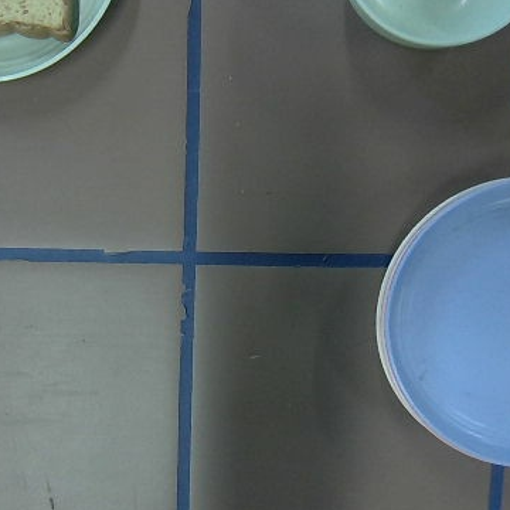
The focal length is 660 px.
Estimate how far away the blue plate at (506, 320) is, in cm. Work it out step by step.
True span: about 20.5 cm
Edge pixels: (496, 180), (496, 463)
Span in the image = 463 - 180 = 283 px
Distance = focal length * true span / span in the image = 660 * 20.5 / 283 = 47.8 cm
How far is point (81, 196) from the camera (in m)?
0.493
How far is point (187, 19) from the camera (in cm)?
47.2
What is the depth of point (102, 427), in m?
0.518
